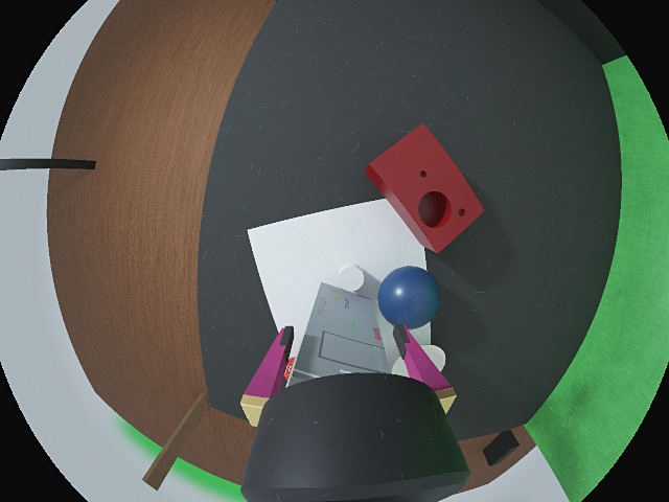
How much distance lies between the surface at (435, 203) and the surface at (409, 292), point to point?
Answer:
3.8in
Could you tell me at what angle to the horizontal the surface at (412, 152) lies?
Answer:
0°
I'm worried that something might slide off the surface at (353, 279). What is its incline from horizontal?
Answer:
0°
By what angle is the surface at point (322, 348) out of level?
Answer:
90°
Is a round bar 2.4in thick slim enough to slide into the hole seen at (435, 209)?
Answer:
no
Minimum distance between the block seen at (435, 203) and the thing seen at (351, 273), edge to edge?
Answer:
2.8in
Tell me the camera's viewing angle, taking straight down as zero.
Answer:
12°
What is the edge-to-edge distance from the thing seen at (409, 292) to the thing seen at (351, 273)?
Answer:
0.7in
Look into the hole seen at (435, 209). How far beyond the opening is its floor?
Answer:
1.0in
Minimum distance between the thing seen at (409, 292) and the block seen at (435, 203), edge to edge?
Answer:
0.8in
